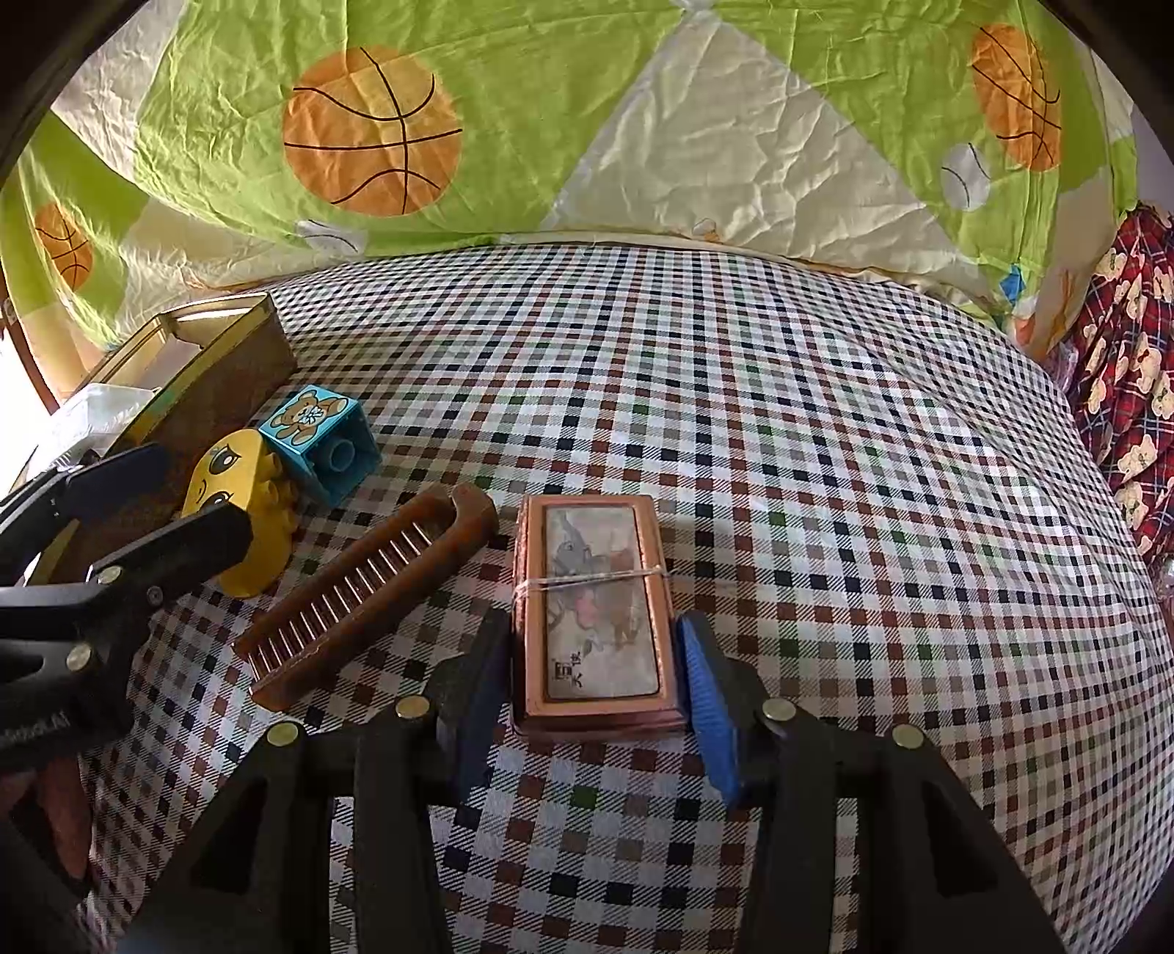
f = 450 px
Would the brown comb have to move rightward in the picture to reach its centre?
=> yes
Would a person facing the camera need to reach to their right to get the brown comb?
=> yes
